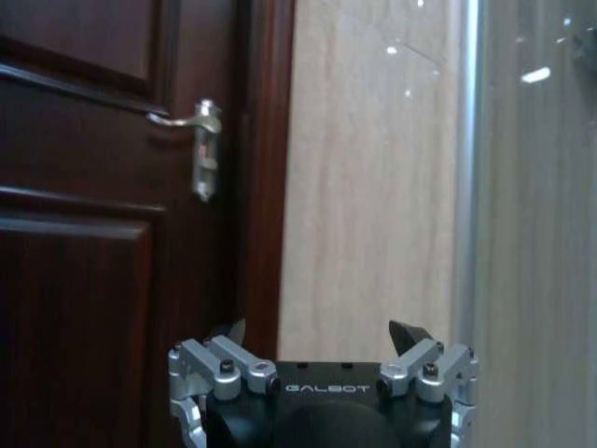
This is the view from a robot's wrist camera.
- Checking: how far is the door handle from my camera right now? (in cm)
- 58.3 cm
